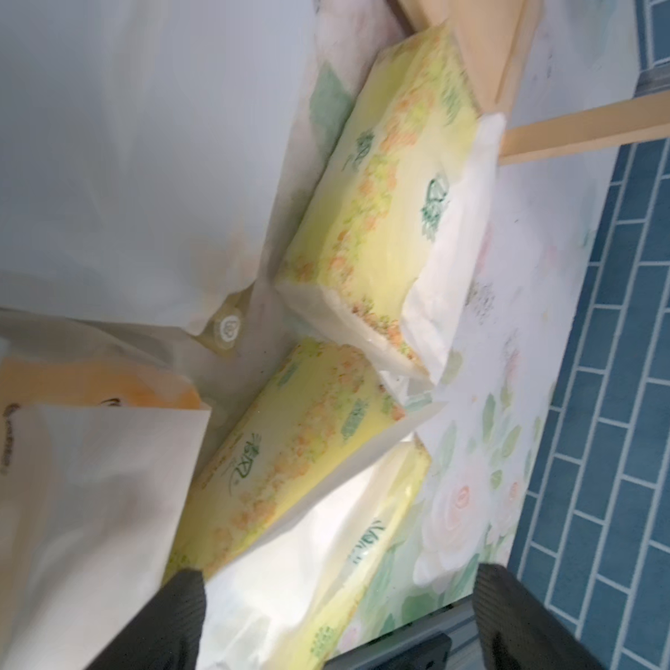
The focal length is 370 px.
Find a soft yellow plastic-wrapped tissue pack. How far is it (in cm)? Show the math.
Pixel: (360, 247)
Edge pixels: (344, 341), (417, 34)
Size in pixels = √((417 − 344)² + (341 − 34)²) = 316 px
Physical size ≈ 13.5 cm
Distance from the camera = focal length × physical size ÷ size in pixels = 370 × 13.5 ÷ 316 = 15.8 cm
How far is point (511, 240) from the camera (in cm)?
34.5
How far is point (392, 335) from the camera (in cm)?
16.7
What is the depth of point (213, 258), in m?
0.10
